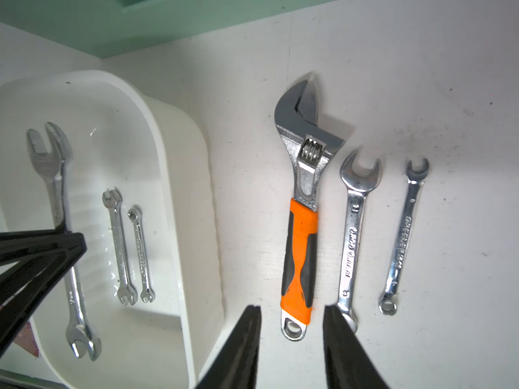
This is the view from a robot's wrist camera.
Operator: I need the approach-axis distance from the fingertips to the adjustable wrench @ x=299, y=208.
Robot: Roughly 8 centimetres ahead of the tips.
